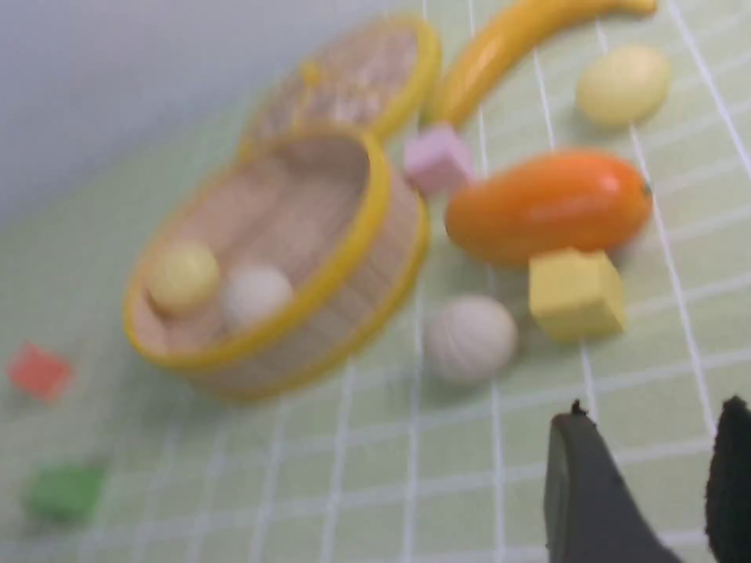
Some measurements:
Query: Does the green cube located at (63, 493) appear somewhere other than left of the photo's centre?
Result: No.
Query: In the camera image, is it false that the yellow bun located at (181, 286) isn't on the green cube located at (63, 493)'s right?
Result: Yes.
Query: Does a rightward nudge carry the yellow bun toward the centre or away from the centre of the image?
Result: Toward the centre.
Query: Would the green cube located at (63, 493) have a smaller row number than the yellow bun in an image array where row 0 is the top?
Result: No.
